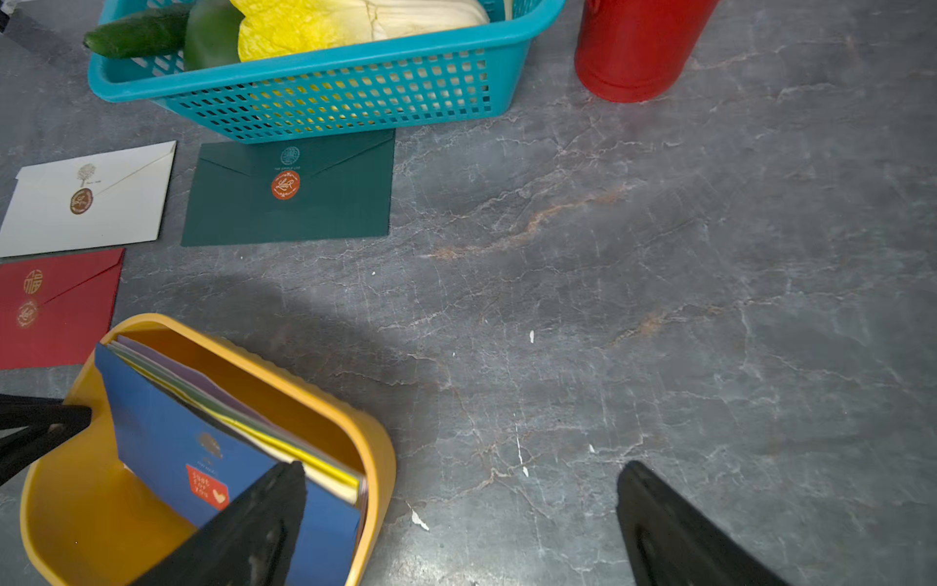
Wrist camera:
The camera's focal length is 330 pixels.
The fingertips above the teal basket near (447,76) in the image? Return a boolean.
False.
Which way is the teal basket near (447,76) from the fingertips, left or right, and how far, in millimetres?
11 millimetres to the left.
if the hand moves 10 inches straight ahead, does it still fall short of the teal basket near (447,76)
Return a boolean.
False
